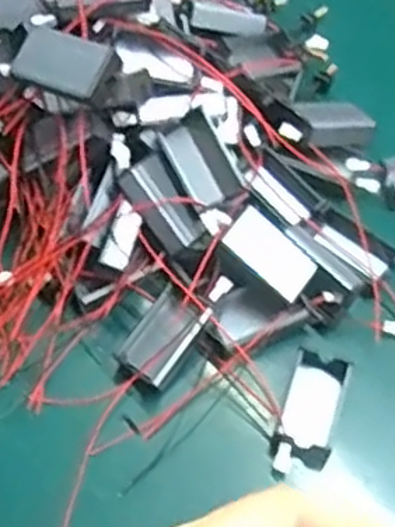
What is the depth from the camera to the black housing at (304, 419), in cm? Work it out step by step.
Edges: (317, 353), (282, 476)
Actual size across the view: about 6.6 cm
Size in the image = sqrt((317 - 282)^2 + (476 - 353)^2) = 128 px
Focal length: about 850 px
Depth = focal length * actual size / size in the image = 850 * 6.6 / 128 = 43.8 cm
